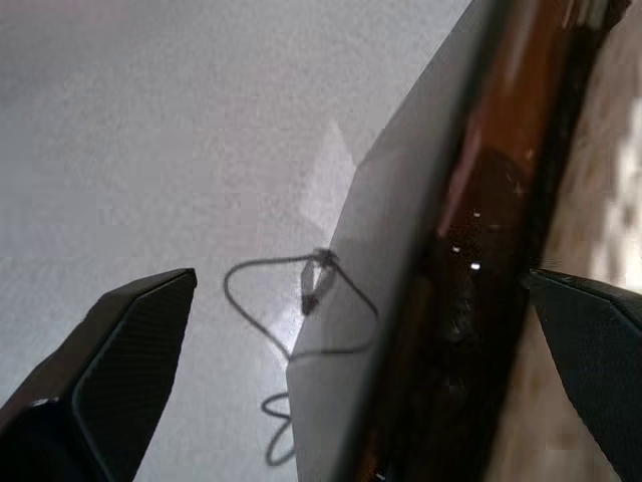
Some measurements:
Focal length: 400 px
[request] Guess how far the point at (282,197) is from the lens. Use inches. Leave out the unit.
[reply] 18.3
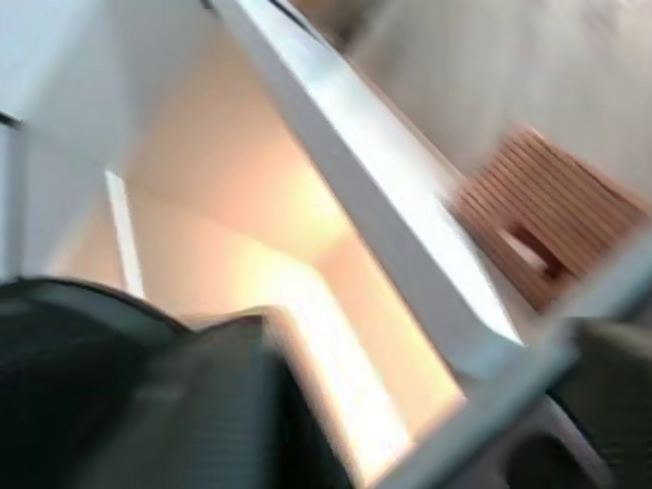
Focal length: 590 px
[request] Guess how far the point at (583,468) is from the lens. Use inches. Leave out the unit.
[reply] 12.7
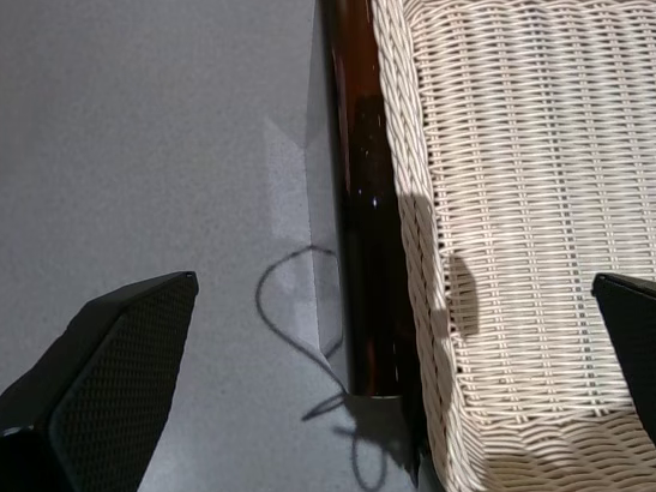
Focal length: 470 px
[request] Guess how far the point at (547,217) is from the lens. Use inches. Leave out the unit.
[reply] 10.5
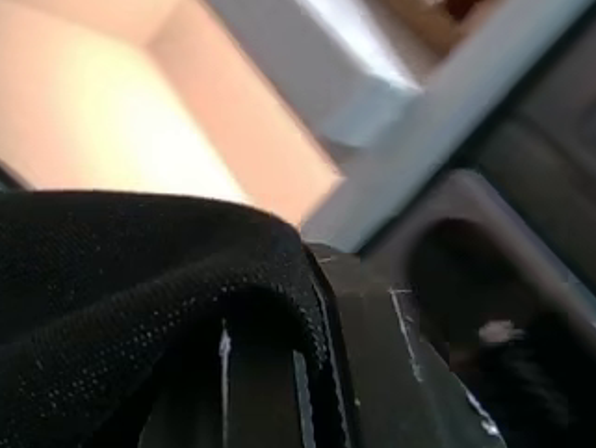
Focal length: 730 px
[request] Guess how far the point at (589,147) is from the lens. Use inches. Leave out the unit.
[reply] 11.6
